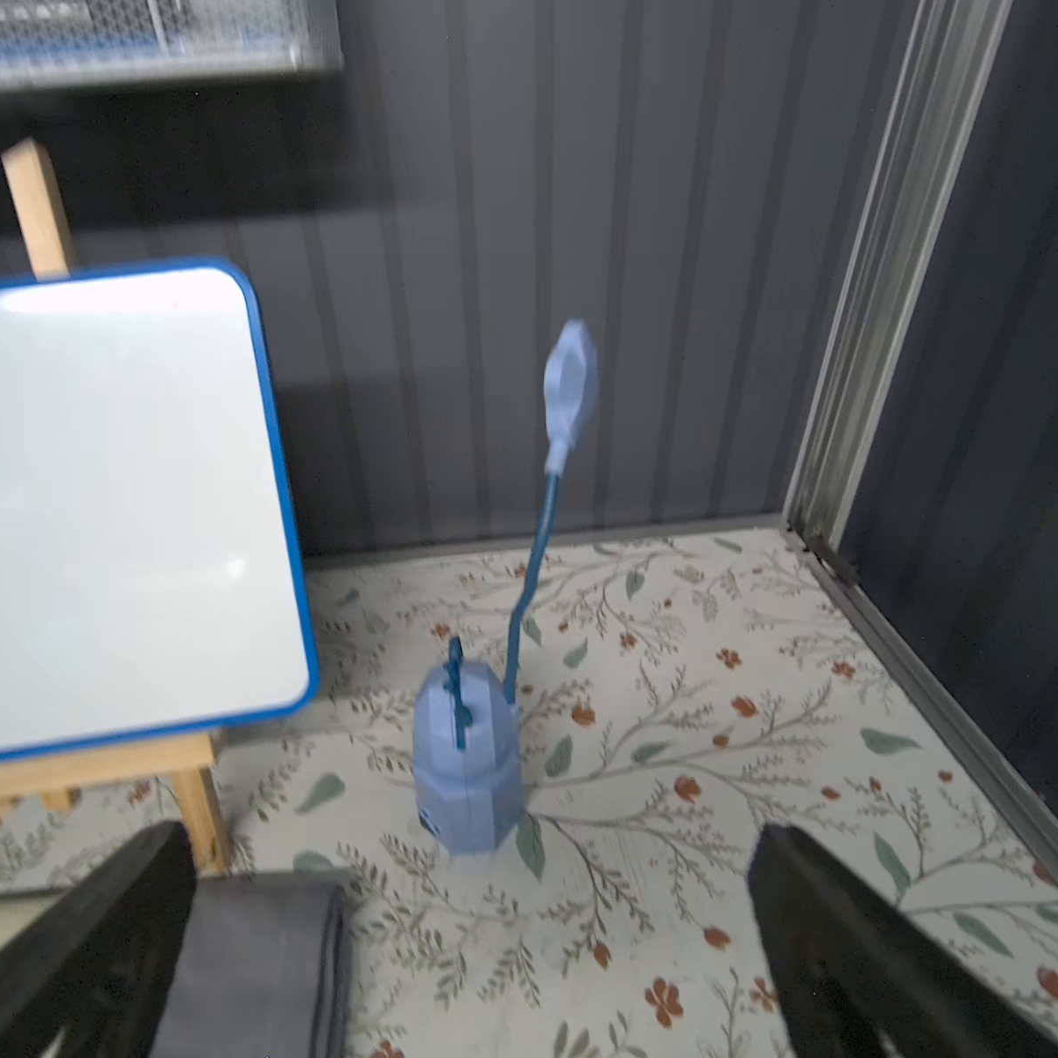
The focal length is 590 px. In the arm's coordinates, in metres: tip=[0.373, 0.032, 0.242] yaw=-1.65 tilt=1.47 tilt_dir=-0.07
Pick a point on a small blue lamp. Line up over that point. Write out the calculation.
Small blue lamp: at (469, 761)
Going straight down, the gripper lands: below the image
Gap right in the image ≈ -0.018 m
Gap up in the image ≈ 0.135 m
Image right, in the arm's axes = (cos(yaw), sin(yaw)) = (cos(-1.65), sin(-1.65)) = (-0.079, -0.997)
Image up, in the arm's axes = (-sin(yaw), cos(yaw)) = (0.997, -0.079)
Move = gap right × image right + gap up × image up = -0.018 × (-0.079, -0.997) + 0.135 × (0.997, -0.079) = (0.136, 0.007) m
Goal = tip + move = (0.373, 0.032) + (0.136, 0.007) = (0.509, 0.039) m
Distance to move = √(0.136² + 0.007²) = 0.136 m
Already lined up (within 0.02 m)? 0.136 ≥ 0.02, so no
